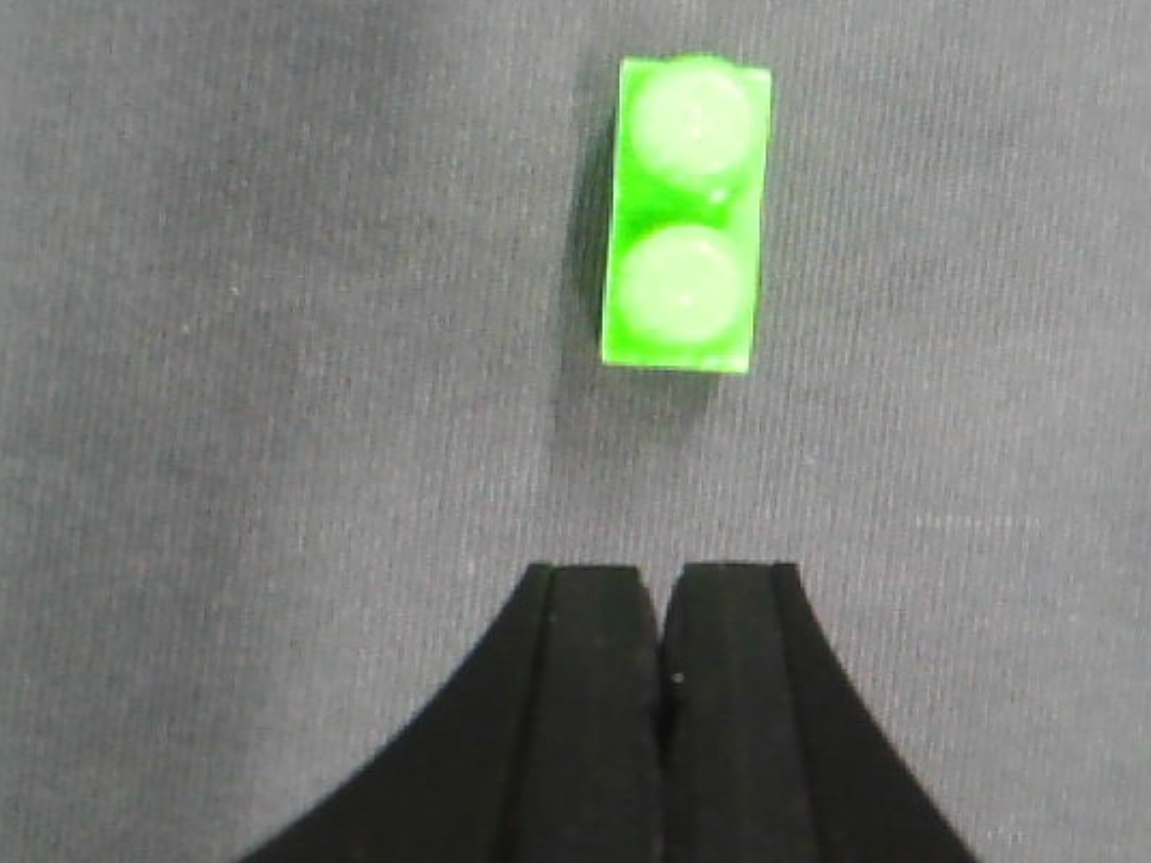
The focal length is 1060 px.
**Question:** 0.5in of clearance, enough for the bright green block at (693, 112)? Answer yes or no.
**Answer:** No.

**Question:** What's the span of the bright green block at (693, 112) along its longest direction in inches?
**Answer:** 2.4in.

